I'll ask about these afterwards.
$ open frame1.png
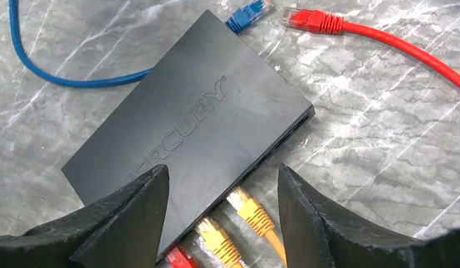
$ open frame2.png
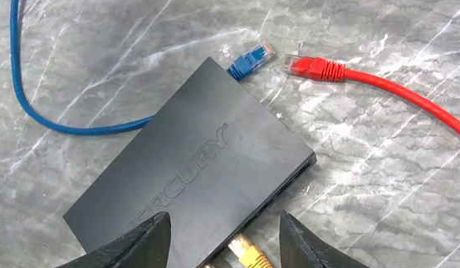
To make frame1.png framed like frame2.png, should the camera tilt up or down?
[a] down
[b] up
[b]
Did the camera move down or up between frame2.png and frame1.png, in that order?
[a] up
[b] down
[b]
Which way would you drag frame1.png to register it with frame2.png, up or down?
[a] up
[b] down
[b]
